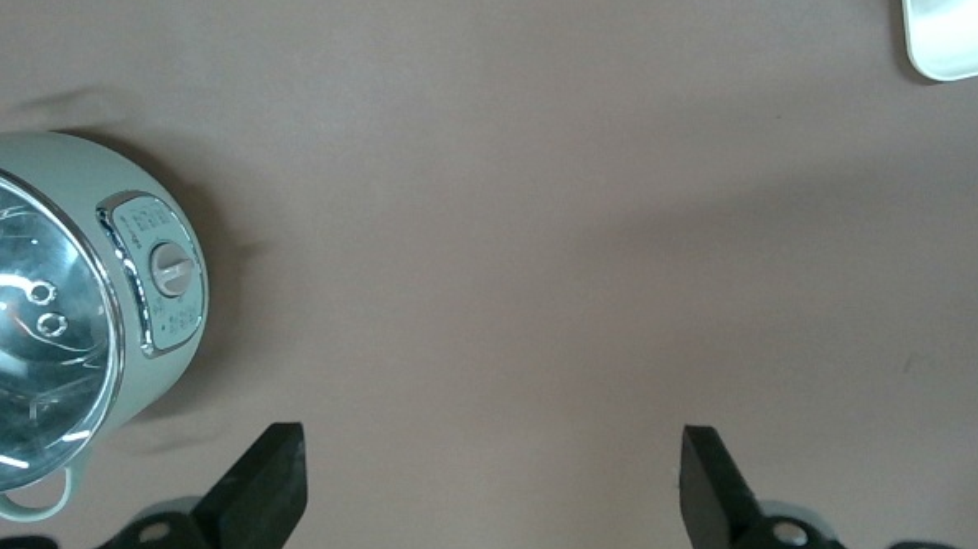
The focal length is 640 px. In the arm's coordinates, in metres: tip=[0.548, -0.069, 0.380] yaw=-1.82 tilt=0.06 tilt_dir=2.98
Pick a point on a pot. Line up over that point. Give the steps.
Pot: pixel (76, 309)
Going straight down, the gripper lands at: (518, 223)
Error right in the picture ≈ -0.320 m
Error up in the picture ≈ -0.041 m
Picture right, in the arm's axes = (cos(yaw), sin(yaw)) = (cos(-1.82), sin(-1.82)) = (-0.247, -0.969)
Picture up, in the arm's axes = (-sin(yaw), cos(yaw)) = (0.969, -0.247)
Move = error right · picture right + error up · picture up = -0.320 · (-0.247, -0.969) + (-0.041) · (0.969, -0.247) = (0.039, 0.320) m
Target = tip + move = (0.548, -0.069) + (0.039, 0.320) = (0.587, 0.251) m
Length of the move = √(0.039² + 0.320²) = 0.322 m
Lined up already (within 0.02 m)? 0.322 ≥ 0.02, so no
